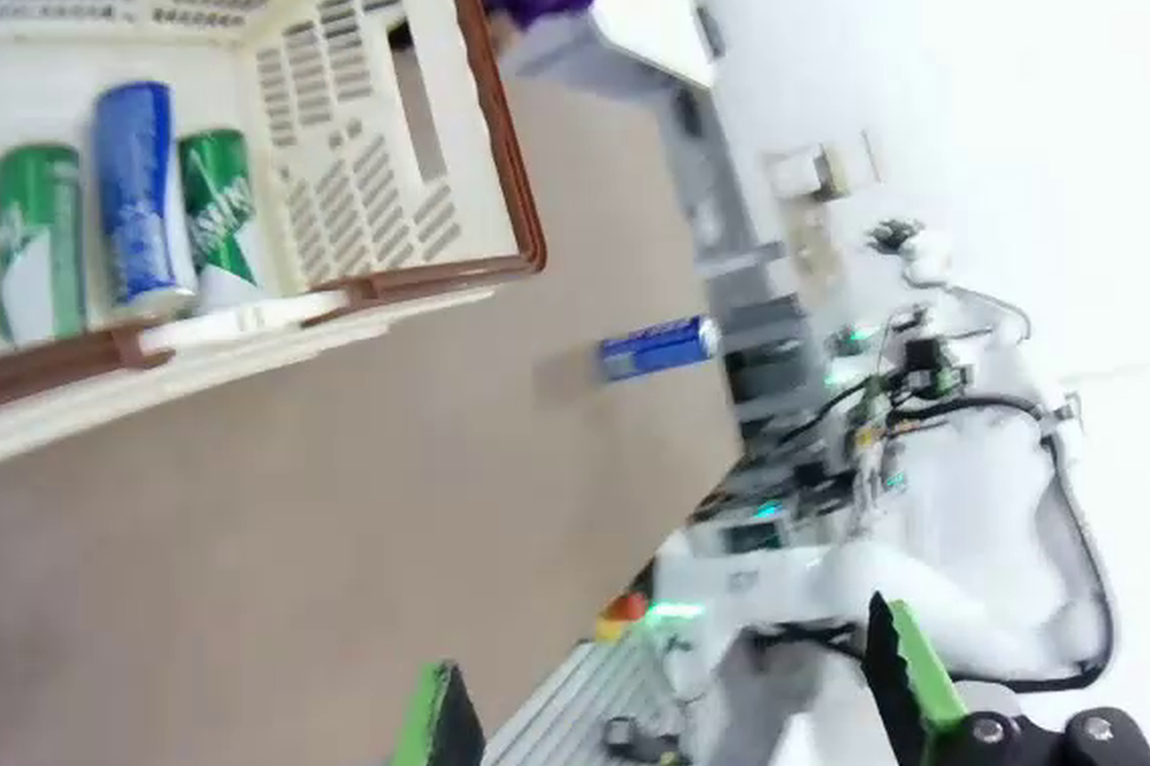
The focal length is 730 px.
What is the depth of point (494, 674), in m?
0.597
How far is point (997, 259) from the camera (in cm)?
375.9
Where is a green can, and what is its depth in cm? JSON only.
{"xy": [221, 219], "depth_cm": 36.3}
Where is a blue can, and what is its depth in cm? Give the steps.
Location: (690, 340)
Opposite edges: (600, 361), (717, 335)
Span in the image = √((717 - 600)² + (361 - 335)²) = 120 px
True span ≈ 13.7 cm
Depth = focal length · true span / span in the image = 730 · 13.7 / 120 = 83.3 cm
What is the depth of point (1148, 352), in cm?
349.9
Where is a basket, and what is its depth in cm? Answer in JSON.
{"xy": [389, 172], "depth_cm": 39.6}
